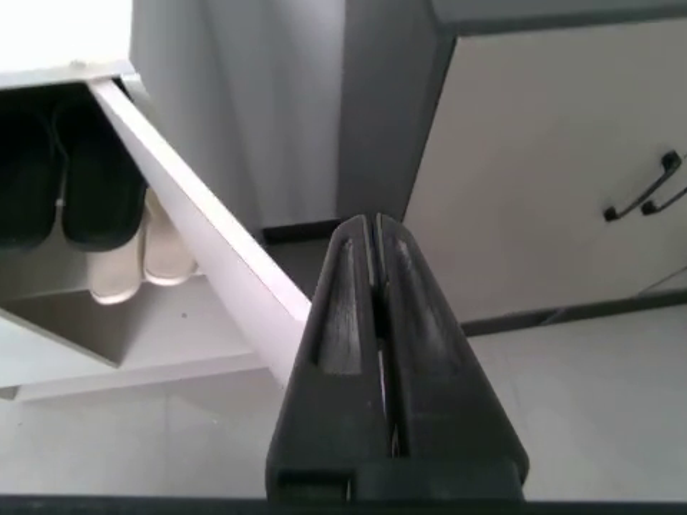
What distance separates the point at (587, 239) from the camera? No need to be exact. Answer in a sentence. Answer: In this image, the depth of the point at (587, 239) is roughly 639 mm.
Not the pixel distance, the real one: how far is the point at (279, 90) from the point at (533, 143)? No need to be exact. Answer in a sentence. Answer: Taking depth into account, the point at (279, 90) and the point at (533, 143) are 434 mm apart.
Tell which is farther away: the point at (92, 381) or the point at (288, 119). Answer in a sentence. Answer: Out of the point at (92, 381) and the point at (288, 119), the one further from the camera is the point at (92, 381).
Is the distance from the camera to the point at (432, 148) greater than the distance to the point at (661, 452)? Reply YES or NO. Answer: NO
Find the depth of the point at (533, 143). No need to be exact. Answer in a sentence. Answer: The point at (533, 143) has a depth from the camera of 411 mm.
